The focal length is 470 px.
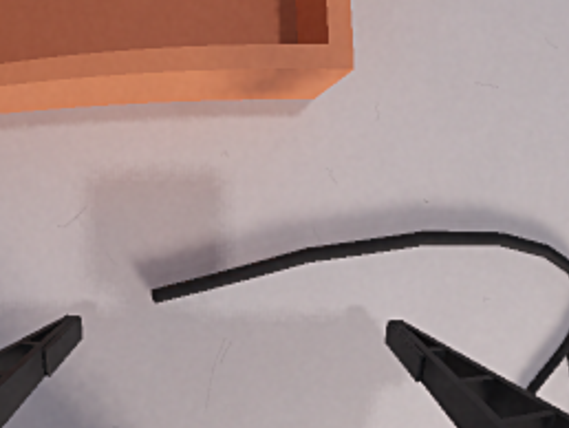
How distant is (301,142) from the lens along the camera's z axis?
7.49 inches

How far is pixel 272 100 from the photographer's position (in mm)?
187

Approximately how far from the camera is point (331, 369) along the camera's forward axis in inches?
8.07

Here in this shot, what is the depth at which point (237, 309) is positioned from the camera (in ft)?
0.648

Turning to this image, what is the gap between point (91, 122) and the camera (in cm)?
18.2

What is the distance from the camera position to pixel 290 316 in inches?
7.87
